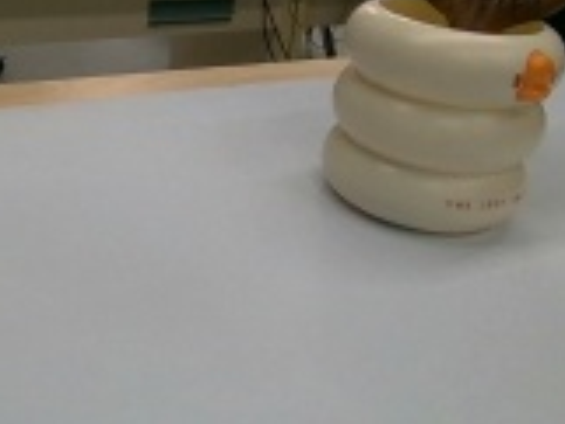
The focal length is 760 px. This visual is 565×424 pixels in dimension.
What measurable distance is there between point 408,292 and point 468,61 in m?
0.104

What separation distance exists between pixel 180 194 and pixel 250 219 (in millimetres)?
40

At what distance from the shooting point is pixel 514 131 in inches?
14.51

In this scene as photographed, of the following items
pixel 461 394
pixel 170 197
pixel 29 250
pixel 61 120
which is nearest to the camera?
pixel 461 394

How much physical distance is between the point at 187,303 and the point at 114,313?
0.031 meters

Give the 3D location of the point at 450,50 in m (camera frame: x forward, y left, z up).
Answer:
(0.345, -0.071, 0.071)

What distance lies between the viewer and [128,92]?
554mm

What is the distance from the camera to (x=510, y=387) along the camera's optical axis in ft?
0.978

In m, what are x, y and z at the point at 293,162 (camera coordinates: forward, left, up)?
(0.443, -0.004, 0.028)

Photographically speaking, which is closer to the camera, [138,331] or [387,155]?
[138,331]

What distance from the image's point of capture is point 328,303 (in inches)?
12.83

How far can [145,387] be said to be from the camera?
0.859 feet

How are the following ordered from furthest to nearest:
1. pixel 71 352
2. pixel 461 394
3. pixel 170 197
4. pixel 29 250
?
pixel 170 197 > pixel 29 250 > pixel 461 394 > pixel 71 352

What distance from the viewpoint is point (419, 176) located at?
375mm

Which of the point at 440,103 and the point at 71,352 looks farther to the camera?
the point at 440,103

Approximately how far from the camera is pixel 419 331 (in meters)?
0.321

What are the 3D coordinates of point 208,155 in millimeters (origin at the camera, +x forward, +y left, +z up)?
(436, 43, 32)

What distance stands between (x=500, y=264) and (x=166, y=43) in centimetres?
142.1

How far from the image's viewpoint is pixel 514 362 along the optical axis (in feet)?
1.027

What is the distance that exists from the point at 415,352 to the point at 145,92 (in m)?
0.325

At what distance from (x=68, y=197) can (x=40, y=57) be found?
1478 mm

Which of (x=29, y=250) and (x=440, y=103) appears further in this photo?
(x=440, y=103)

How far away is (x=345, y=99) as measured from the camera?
38.1 centimetres
